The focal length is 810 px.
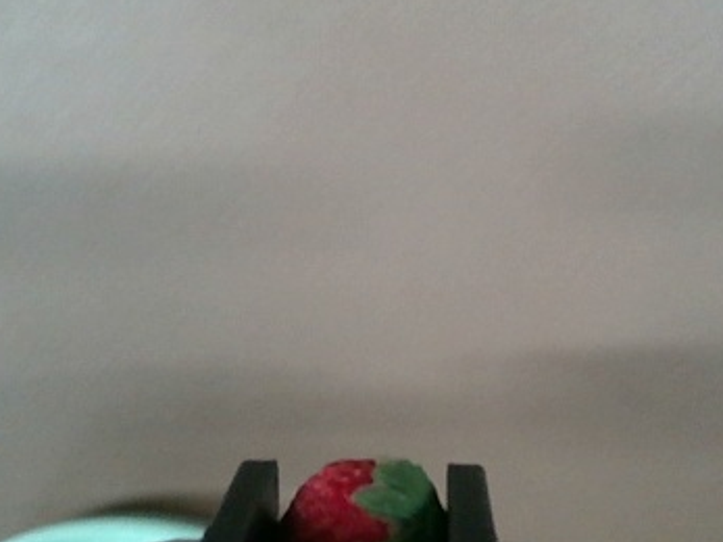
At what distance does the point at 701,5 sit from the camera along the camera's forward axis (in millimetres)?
220

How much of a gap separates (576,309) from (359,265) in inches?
2.69

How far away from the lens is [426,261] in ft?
0.820

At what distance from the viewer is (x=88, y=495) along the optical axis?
0.288 metres

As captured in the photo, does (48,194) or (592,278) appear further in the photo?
(48,194)

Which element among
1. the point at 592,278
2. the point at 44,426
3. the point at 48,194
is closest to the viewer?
the point at 592,278

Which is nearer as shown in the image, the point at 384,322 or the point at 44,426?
the point at 384,322

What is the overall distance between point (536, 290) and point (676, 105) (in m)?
0.069

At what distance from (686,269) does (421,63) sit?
0.101 m

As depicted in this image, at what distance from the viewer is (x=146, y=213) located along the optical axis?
0.260m

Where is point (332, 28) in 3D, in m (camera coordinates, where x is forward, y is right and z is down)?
(0.237, -0.008, -0.072)

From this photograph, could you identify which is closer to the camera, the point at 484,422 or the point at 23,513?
the point at 484,422

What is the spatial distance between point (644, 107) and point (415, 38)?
0.230 ft

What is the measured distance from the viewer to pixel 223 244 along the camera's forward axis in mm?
259

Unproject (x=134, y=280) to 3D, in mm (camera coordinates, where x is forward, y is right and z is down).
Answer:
(266, -73, 3)

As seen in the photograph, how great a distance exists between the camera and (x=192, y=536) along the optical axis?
0.261 m

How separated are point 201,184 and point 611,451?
15.5cm

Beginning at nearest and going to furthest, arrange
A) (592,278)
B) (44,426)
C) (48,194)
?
(592,278)
(48,194)
(44,426)

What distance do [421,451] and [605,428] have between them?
5.9 cm

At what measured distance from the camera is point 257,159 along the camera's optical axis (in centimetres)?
25.0

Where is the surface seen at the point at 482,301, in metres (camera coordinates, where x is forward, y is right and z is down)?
(0.250, 0.038, 0.009)

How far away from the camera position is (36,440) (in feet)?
0.938

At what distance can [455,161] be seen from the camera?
0.241 m
